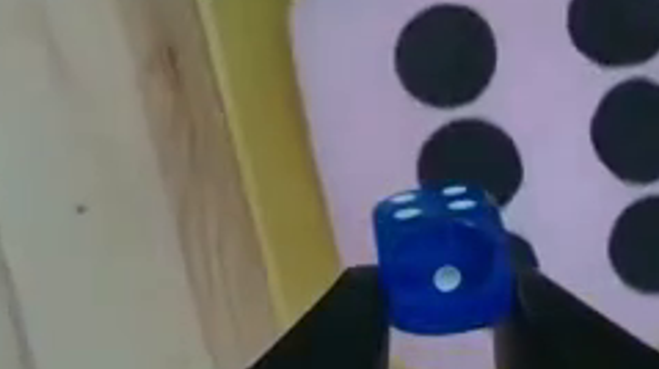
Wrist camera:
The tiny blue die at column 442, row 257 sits 10.0cm from the camera.
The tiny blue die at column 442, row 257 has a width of 1.4cm.
